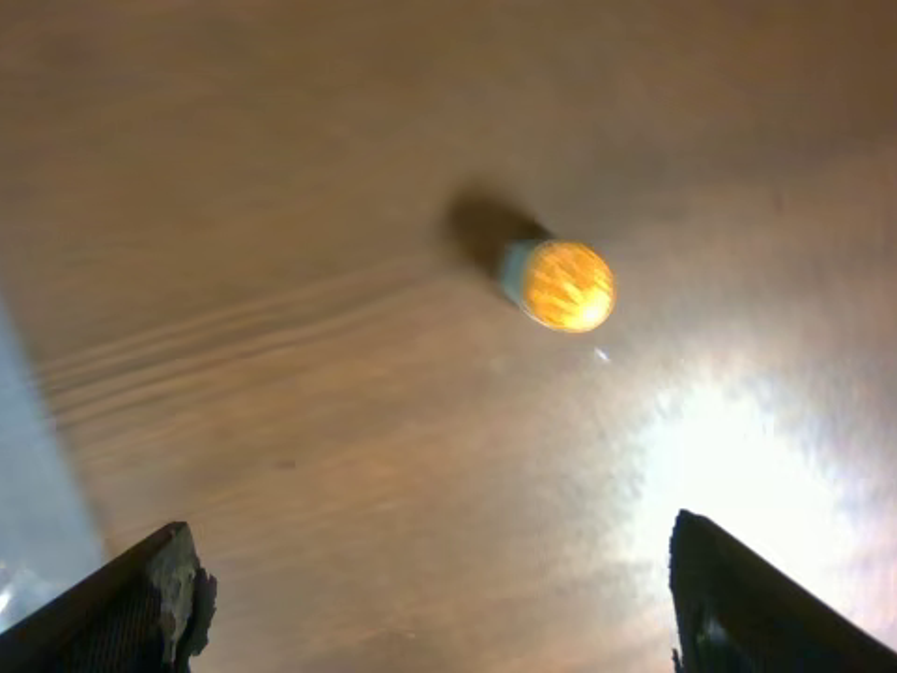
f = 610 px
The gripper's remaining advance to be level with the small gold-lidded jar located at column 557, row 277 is 18.3 cm.
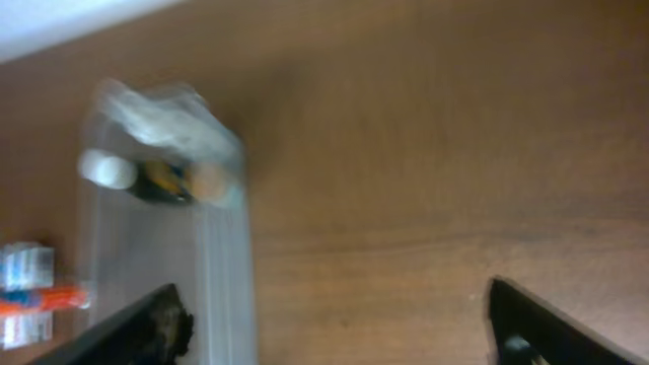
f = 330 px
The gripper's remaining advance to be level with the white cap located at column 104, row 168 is 21.3 cm.
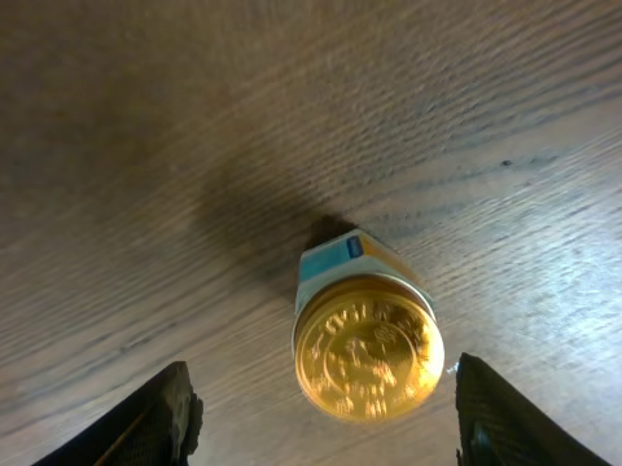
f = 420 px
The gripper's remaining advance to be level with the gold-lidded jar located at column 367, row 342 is 1.2 cm.
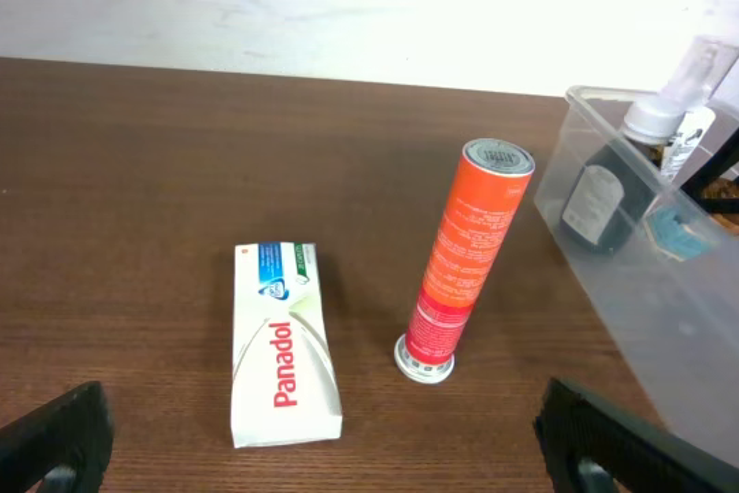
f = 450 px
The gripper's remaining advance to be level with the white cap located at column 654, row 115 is 26.3 cm.
